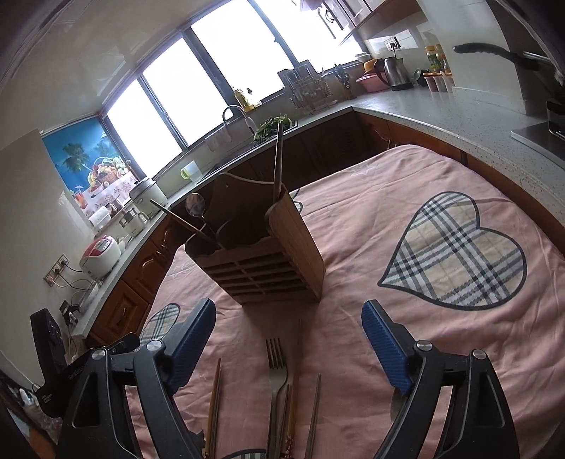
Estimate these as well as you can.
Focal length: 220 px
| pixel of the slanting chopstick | column 185, row 223 |
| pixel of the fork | column 277, row 374 |
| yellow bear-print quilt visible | nope |
